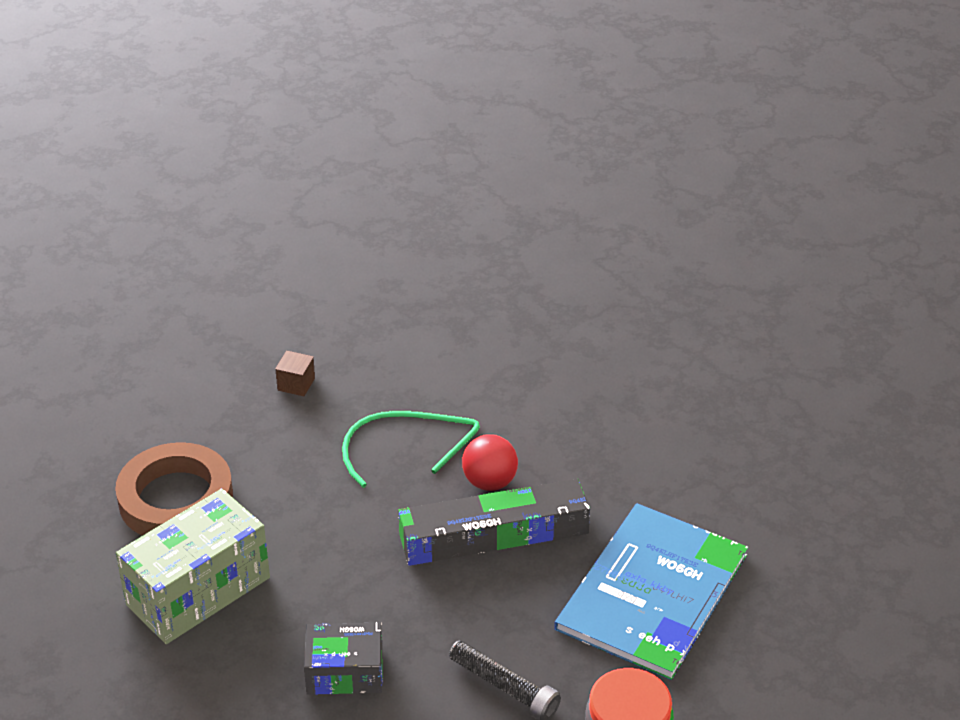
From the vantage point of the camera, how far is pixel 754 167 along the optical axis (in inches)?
86.68

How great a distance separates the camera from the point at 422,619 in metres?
1.637

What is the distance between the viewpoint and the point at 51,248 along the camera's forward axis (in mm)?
2071

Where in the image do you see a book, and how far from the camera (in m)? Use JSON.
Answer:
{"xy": [652, 590], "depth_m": 1.649}

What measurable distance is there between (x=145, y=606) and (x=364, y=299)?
524 millimetres

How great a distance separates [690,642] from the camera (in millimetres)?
1602

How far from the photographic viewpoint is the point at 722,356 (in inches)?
75.78

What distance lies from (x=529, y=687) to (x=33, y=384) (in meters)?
0.686

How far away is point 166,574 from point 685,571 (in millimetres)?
493

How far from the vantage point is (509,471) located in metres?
1.737

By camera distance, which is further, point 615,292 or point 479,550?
point 615,292

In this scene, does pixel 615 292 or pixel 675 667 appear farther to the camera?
pixel 615 292

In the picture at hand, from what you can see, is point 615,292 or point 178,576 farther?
point 615,292

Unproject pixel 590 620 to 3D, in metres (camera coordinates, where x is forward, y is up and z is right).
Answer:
(1.621, -0.244, 0.104)

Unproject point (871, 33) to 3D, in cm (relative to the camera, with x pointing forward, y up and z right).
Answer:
(245.2, 46.4, 55.6)

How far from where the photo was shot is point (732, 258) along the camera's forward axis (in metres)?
2.059

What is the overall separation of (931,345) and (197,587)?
87.0 cm

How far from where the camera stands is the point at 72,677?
1.585 meters
